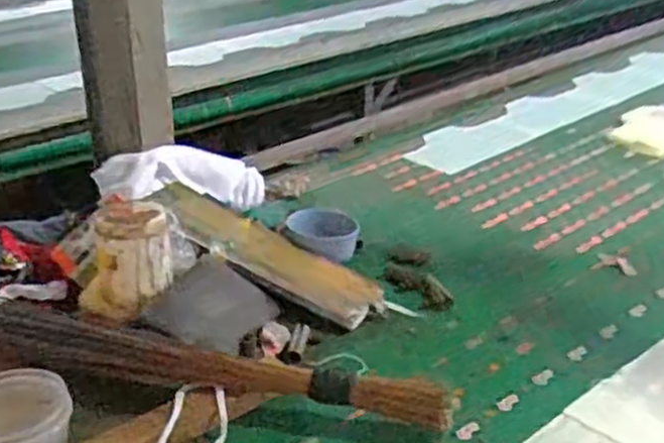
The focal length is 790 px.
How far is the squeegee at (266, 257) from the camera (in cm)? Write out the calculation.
Endpoints: (149, 197), (370, 312)
Real size ≈ 36.4 cm
Size in the image = √((370 - 149)² + (312 - 197)²) = 249 px
Distance = focal length × real size / size in the image = 790 × 36.4 / 249 = 115.5 cm
